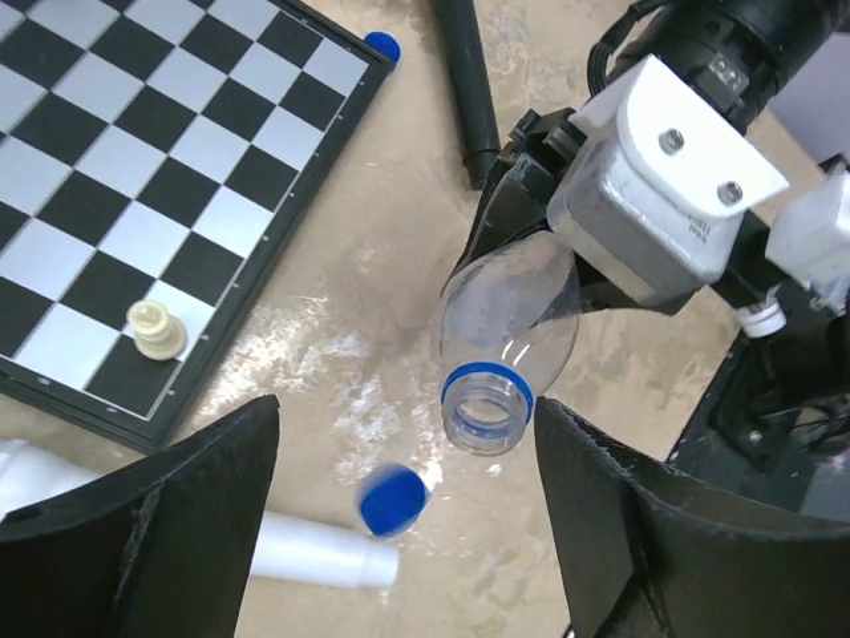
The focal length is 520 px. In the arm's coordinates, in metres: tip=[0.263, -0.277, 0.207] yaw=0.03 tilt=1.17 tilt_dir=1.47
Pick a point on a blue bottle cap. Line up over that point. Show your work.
Blue bottle cap: pixel (393, 492)
Going straight down, the gripper lands at: (328, 450)
Offset right in the picture ≈ 0.019 m
Offset up in the picture ≈ -0.024 m
Picture right, in the arm's axes = (cos(yaw), sin(yaw)) = (cos(0.03), sin(0.03)) = (1.000, 0.030)
Picture up, in the arm's axes = (-sin(yaw), cos(yaw)) = (-0.030, 1.000)
Move = offset right × picture right + offset up × picture up = 0.019 × (1.000, 0.030) + (-0.024) × (-0.030, 1.000) = (0.020, -0.023) m
New position = tip + move = (0.263, -0.277) + (0.020, -0.023) = (0.283, -0.300) m
Distance to move = √(0.020² + (-0.023)²) = 0.030 m
Lined up already (within 0.02 m)? 0.030 ≥ 0.02, so no
